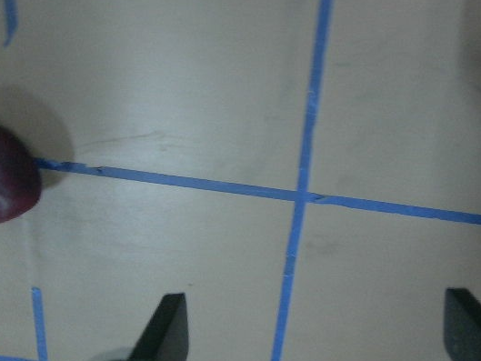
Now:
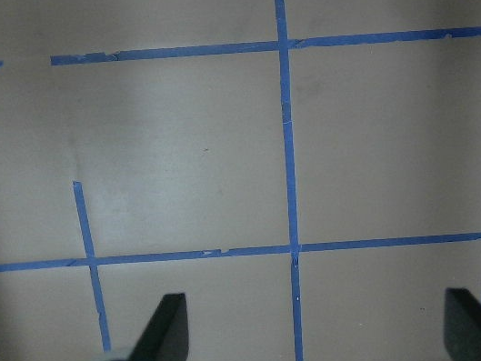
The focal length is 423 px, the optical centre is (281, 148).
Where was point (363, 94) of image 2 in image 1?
[381, 264]
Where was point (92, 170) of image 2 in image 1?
[54, 280]
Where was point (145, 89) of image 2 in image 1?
[129, 212]
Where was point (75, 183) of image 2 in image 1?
[34, 289]
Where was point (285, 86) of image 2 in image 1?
[292, 240]
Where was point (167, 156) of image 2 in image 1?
[143, 283]
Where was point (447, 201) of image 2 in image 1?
out of view
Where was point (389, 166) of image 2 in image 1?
[393, 339]
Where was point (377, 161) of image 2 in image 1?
[381, 331]
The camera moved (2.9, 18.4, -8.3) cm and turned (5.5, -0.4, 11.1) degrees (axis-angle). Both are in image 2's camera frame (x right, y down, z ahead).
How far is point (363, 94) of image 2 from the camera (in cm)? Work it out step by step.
Same point in image 1: (381, 264)
Lens distortion: small
Without the rotation = (381, 264) rotated by (-5.5, 0.4, -11.1) degrees = (412, 286)
Shift in y = 286 - 94 = 192 px
Pixels from centre = 286 - 148 = 138 px
Depth = (focal length * move down - pixels from centre * move ahead) / shift = (423 * 18.4 - 138 * (-8.3)) / 192 = (7783.2 - (-1145.4)) / 192 = 8928.6 / 192 = 46.5 cm
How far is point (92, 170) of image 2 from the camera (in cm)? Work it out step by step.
Same point in image 1: (54, 280)
Lens distortion: small
Without the rotation = (54, 280) rotated by (-5.5, 0.4, -11.1) degrees = (83, 369)
Shift in y = 369 - 170 = 199 px
Pixels from centre = 369 - 148 = 221 px
Depth = (focal length * move down - pixels from centre * move ahead) / shift = (423 * 18.4 - 221 * (-8.3)) / 199 = (7783.2 - (-1834.3)) / 199 = 9617.5 / 199 = 48.3 cm
